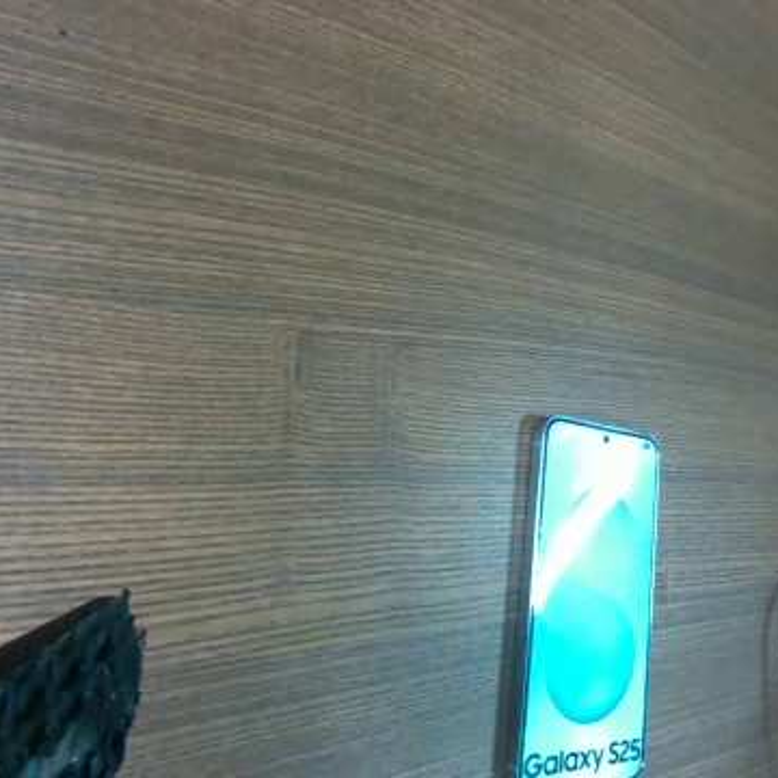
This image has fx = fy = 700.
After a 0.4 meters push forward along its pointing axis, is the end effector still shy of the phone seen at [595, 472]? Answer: No.
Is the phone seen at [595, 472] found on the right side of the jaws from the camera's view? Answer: Yes.
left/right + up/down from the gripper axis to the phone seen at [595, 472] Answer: Right 0.049 meters; down 0.087 meters.
